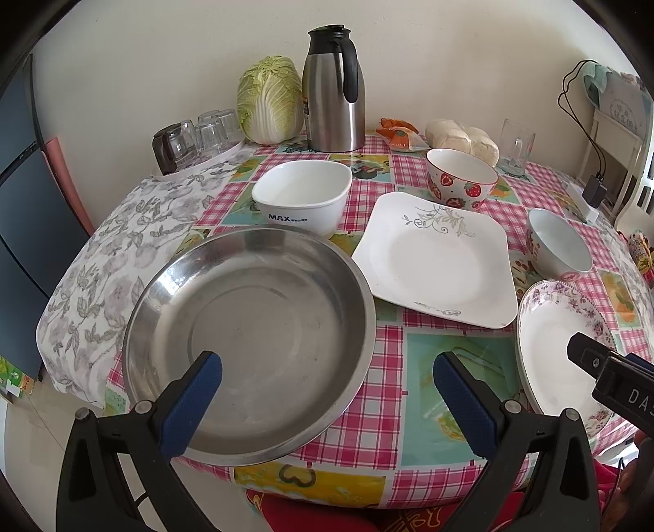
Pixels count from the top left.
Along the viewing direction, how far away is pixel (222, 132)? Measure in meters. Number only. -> 0.471
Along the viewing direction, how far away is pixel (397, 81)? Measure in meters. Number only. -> 0.463
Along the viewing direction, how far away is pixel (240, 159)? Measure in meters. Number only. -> 0.479
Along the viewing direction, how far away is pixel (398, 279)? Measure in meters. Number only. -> 0.239
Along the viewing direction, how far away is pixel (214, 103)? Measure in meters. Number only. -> 0.546
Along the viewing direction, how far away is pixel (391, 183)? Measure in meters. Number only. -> 0.367
